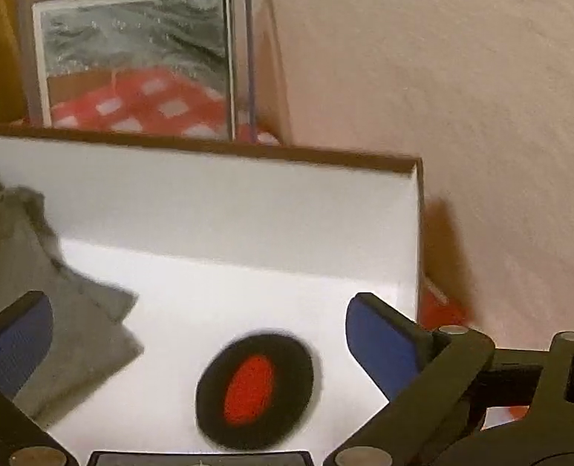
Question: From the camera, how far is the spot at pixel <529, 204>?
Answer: 297 millimetres

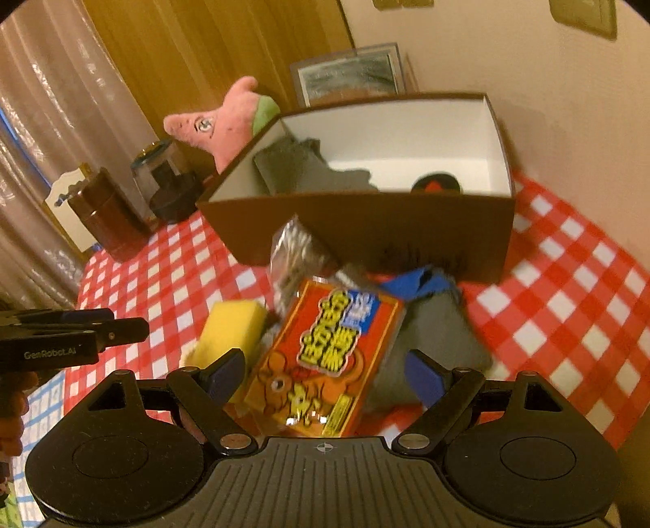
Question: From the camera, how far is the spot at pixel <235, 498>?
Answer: 40 millimetres

